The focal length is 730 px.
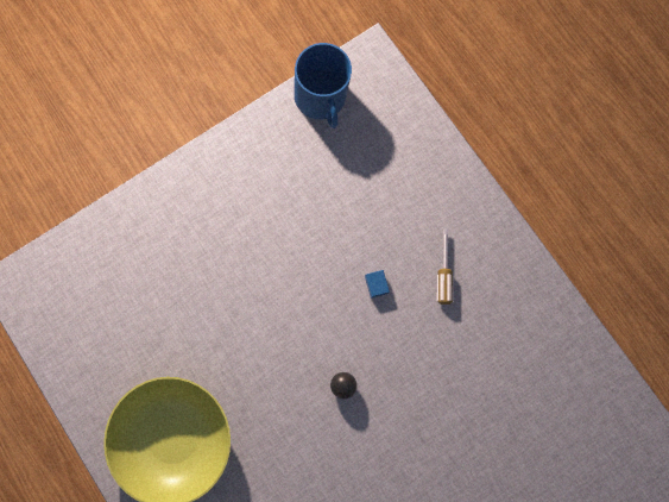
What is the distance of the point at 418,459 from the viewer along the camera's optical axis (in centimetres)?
116.9

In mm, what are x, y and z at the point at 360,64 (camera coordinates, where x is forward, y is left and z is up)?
(1288, -45, 327)

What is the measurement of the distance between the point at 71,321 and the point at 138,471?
268 millimetres

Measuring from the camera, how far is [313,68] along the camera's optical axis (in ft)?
4.144

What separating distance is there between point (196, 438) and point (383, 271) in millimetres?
405

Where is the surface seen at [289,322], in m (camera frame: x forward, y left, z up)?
(1.195, 0.075, -0.119)

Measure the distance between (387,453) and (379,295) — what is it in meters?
0.253

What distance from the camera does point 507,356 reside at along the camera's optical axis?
1.211 metres

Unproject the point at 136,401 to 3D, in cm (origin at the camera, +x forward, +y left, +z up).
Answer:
(112.5, 31.4, -23.9)

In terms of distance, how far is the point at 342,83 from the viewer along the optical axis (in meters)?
1.272

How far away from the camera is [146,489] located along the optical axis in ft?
3.609

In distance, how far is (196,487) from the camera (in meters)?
1.106

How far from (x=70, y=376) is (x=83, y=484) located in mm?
997

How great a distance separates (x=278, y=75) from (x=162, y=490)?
1480 millimetres

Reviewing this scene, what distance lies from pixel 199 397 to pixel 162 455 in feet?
0.361

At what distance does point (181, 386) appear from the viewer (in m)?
1.131

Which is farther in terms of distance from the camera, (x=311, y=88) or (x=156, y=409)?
(x=311, y=88)

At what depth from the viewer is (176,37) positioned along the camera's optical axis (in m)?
2.262

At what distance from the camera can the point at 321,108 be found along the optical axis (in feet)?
3.991
